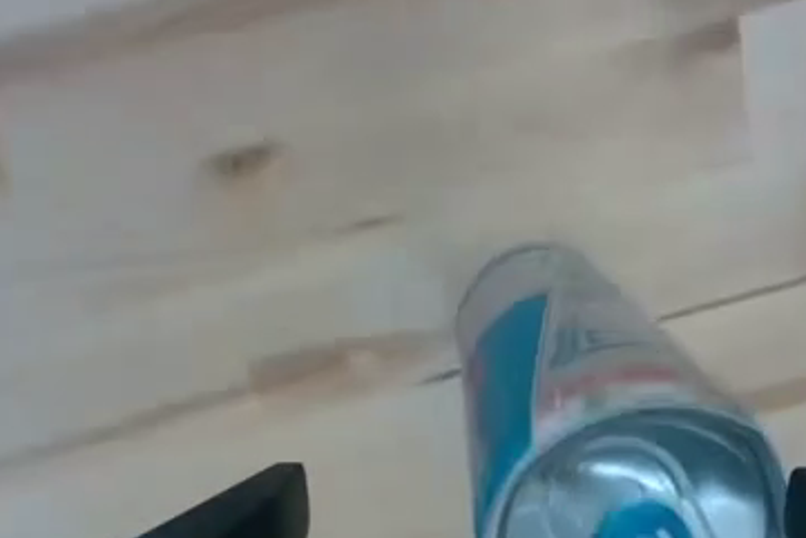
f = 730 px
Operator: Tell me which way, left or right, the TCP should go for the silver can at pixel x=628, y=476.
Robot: Hmm, right.
